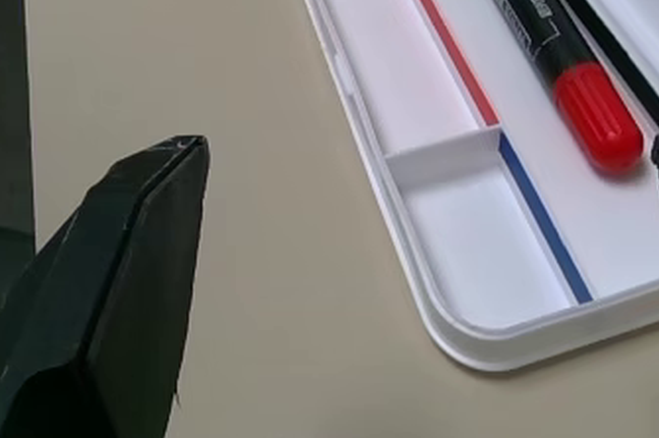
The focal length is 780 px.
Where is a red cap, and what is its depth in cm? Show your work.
Pixel: (604, 128)
Edge pixels: (575, 134), (624, 105)
Size in the image = √((624 - 575)² + (134 - 105)²) = 57 px
Physical size ≈ 1.6 cm
Distance = focal length · physical size / size in the image = 780 · 1.6 / 57 = 21.9 cm
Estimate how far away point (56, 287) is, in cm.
8.1
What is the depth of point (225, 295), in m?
0.21
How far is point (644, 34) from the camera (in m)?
0.24
